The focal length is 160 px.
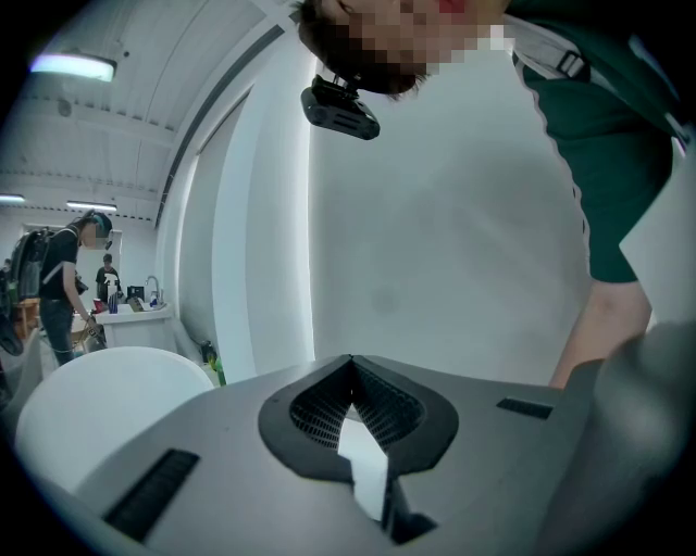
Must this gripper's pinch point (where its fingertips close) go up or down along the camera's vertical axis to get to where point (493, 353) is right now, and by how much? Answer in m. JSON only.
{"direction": "down", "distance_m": 0.090}

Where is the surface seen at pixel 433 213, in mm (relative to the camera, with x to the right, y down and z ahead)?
(165, -131, 289)

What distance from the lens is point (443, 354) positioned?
288mm

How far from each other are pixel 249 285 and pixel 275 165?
317 mm

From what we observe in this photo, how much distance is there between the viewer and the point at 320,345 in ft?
1.357

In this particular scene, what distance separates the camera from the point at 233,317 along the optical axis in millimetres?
325

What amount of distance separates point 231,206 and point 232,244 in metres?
0.110

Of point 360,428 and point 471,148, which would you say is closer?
point 471,148

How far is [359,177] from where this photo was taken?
1.183ft

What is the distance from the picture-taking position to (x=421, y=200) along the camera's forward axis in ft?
0.979

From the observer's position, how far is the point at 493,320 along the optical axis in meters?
0.245

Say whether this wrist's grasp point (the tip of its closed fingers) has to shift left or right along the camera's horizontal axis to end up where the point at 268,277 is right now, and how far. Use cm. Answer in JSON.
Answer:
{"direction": "left", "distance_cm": 18.7}

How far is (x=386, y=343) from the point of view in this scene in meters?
0.341

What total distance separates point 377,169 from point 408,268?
241 millimetres

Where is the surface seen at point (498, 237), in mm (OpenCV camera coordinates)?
(273, -78, 234)

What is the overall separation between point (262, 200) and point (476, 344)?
1.806 ft

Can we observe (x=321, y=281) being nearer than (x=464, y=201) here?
No

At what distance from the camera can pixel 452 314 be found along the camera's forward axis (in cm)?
28.0

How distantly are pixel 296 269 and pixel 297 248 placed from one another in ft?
0.190

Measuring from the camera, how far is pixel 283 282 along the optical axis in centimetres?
37.4

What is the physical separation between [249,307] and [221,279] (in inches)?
5.52

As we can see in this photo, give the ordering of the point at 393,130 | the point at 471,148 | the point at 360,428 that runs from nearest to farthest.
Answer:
the point at 471,148, the point at 393,130, the point at 360,428

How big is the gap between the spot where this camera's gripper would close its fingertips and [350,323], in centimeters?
27.1

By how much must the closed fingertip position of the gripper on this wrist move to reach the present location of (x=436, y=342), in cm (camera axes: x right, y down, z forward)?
(16.7, 7.3, 18.5)

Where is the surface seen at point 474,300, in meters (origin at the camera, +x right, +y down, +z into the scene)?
(0.234, 0.038, 0.262)

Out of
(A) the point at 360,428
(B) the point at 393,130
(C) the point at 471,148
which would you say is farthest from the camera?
(A) the point at 360,428

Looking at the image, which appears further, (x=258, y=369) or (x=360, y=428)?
(x=360, y=428)
